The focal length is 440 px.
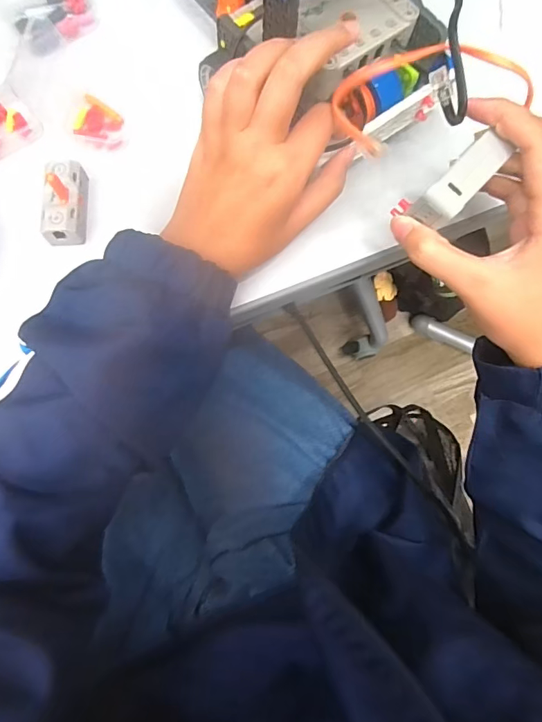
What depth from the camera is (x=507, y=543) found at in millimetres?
324

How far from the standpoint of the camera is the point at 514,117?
221 millimetres

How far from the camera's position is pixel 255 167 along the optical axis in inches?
9.22

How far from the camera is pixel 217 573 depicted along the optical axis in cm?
40.2

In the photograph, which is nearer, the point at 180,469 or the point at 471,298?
the point at 471,298

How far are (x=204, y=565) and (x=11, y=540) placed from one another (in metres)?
0.24

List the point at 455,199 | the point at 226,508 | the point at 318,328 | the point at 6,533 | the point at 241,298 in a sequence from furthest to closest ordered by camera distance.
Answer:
1. the point at 318,328
2. the point at 226,508
3. the point at 241,298
4. the point at 455,199
5. the point at 6,533

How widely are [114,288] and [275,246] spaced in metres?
0.10

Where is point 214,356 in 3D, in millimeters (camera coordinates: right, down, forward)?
(-35, -3, 270)

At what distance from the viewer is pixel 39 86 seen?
0.32m

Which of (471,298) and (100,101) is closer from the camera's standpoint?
(471,298)

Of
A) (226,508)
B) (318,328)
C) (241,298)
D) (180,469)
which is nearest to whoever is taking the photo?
(241,298)

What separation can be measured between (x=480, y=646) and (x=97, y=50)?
0.47 m

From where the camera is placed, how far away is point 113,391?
0.762 ft

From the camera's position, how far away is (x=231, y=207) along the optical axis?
0.812 ft

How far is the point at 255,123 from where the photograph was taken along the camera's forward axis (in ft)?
0.73

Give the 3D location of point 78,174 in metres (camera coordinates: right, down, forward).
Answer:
(-0.133, -0.129, 0.292)

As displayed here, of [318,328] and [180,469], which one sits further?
[318,328]

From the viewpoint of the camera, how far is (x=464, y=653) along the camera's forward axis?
9.08 inches

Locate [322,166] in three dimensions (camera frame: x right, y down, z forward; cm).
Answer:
(3.3, -12.4, 27.9)

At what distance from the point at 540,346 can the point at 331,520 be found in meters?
0.20

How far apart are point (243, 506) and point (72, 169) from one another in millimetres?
298

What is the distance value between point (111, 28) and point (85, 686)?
447 mm
